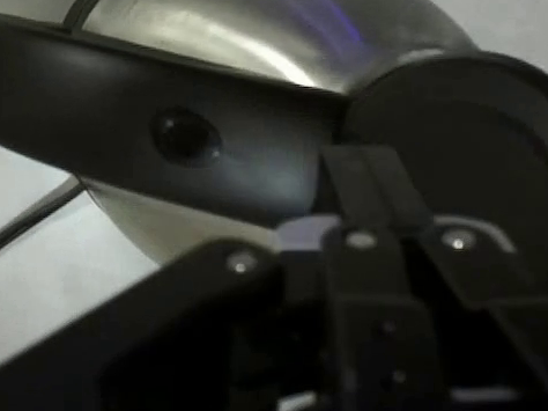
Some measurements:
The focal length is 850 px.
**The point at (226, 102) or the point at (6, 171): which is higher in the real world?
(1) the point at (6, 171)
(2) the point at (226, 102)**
2

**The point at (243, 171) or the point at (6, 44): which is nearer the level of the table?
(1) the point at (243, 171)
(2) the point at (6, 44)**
2

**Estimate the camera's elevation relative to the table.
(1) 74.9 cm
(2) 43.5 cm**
2

